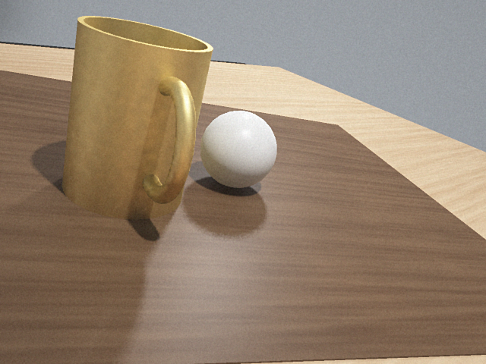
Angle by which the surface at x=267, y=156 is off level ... 77 degrees
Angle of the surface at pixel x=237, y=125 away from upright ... 53 degrees
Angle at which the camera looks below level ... 23 degrees
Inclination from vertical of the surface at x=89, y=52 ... 0 degrees
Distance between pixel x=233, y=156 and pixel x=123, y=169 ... 3 inches
